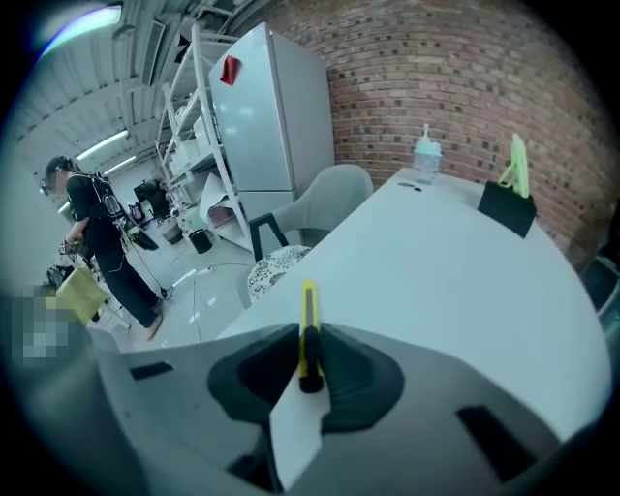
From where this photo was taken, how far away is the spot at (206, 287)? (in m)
Depth: 1.199 m.
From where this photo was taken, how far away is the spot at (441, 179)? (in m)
Depth: 0.480 m.
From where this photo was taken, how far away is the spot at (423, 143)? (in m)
Depth: 0.354 m.
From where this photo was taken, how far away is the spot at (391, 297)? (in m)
Depth: 0.137 m.
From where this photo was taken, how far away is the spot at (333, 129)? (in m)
Depth: 0.902 m.
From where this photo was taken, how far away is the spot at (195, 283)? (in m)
Depth: 1.255 m.
